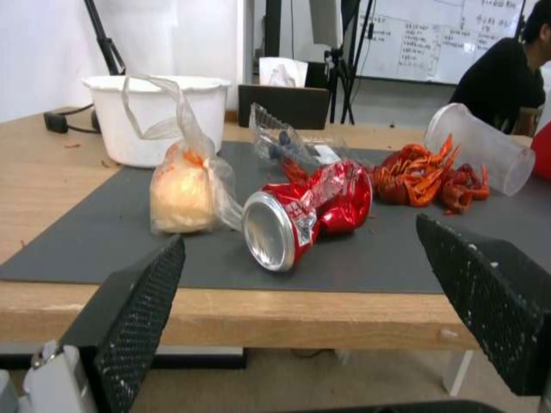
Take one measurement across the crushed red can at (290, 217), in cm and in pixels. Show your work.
Actual span ~ 13.5 cm
Edge pixels: (247, 244), (366, 173)
Span in the image = sqrt((366 - 247)**2 + (244 - 173)**2) = 139 px
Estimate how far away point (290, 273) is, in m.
0.244
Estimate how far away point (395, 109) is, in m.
2.767
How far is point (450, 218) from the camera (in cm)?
35.0
